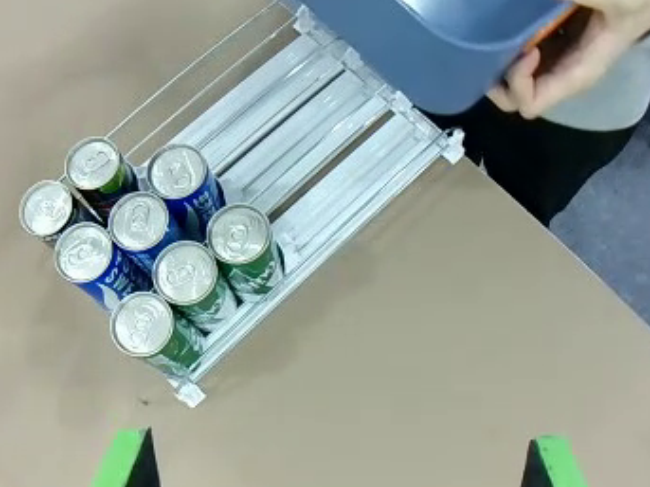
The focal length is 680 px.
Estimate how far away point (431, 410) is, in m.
0.630
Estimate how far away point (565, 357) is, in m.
0.639
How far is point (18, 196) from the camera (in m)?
0.706
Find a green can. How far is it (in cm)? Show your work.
Location: (247, 252)
Edge pixels: (221, 265), (272, 237)
Span in the image = √((272 - 221)² + (265 - 237)²) = 58 px
True span ≈ 4.6 cm
Distance = focal length × true span / span in the image = 680 × 4.6 / 58 = 53.9 cm
